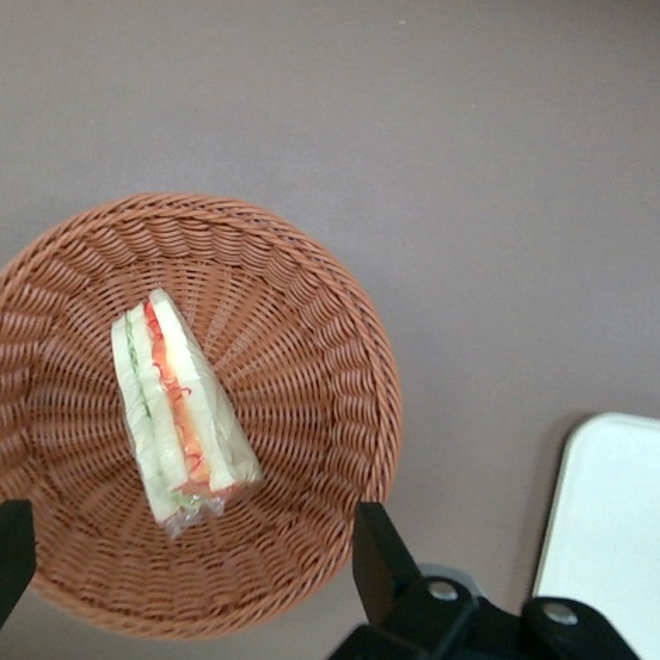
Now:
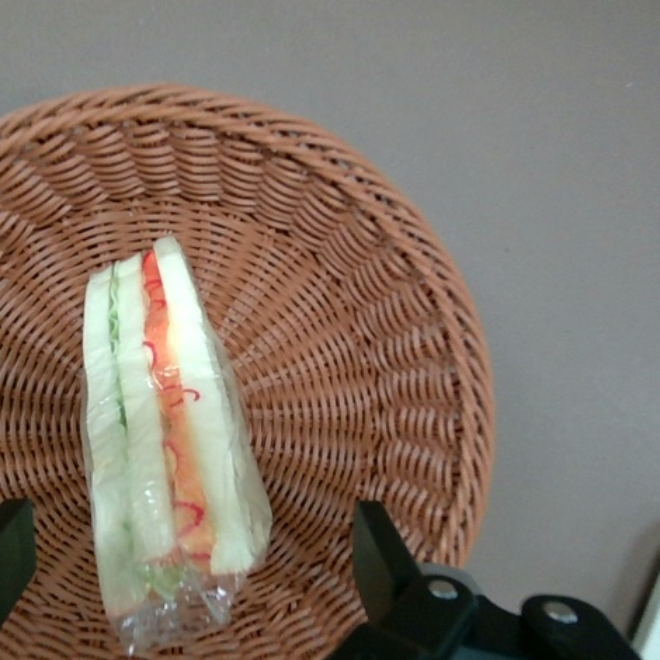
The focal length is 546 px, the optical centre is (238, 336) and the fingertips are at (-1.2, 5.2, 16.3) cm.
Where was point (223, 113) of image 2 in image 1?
[178, 204]
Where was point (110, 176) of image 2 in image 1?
[112, 255]
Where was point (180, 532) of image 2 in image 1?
[190, 471]
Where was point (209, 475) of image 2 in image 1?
[202, 436]
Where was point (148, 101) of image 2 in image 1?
[127, 207]
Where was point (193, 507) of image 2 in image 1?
[195, 455]
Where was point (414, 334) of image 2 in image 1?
[336, 322]
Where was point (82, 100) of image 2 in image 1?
[84, 216]
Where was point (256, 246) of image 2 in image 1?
[220, 280]
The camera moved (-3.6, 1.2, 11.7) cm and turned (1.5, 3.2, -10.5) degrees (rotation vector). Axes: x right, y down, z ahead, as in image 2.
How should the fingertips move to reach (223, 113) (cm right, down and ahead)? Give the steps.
In image 1: (178, 204)
Lens distortion: small
With the camera's turn undone = (178, 204) rotated by (-1.5, -3.2, 10.5) degrees = (171, 207)
Parallax in y = 207 − 113 = 94 px
Pixels from centre = 207 − 336 = -129 px
Depth = (focal length × move down − pixels from centre × move ahead) / parallax = (546 × 1.2 − (-129) × 11.7) / 94 = (655.2 − (-1509.3)) / 94 = 2164.5 / 94 = 23.0 cm
Right of the camera = (x − centre x) × depth / focal length = (223 − 238) × 23.0 / 546 = -0.6 cm
Down from the camera = (y − centre y) × depth / focal length = (113 − 336) × 23.0 / 546 = -9.4 cm
From the fingertips = (right, down, depth) − fingertips = (-0.6, -9.4, 23.0) − (-1.2, 5.2, 16.3) = (0.6, -14.6, 6.7) cm
Would the fingertips close on that exact spot? no
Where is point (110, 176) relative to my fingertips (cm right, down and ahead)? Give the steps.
In image 1: (112, 255)
Lens distortion: small
With the camera's turn undone = (112, 255) rotated by (-1.5, -3.2, 10.5) degrees = (96, 244)
Parallax in y = 244 − 176 = 68 px
Pixels from centre = 244 − 336 = -92 px
Depth = (focal length × move down − pixels from centre × move ahead) / parallax = (546 × 1.2 − (-92) × 11.7) / 68 = (655.2 − (-1076.4)) / 68 = 1731.6 / 68 = 25.5 cm
Right of the camera = (x − centre x) × depth / focal length = (110 − 238) × 25.5 / 546 = -6.0 cm
Down from the camera = (y − centre y) × depth / focal length = (176 − 336) × 25.5 / 546 = -7.5 cm
From the fingertips = (right, down, depth) − fingertips = (-6.0, -7.5, 25.5) − (-1.2, 5.2, 16.3) = (-4.8, -12.7, 9.2) cm
Would the fingertips close on that exact spot? no
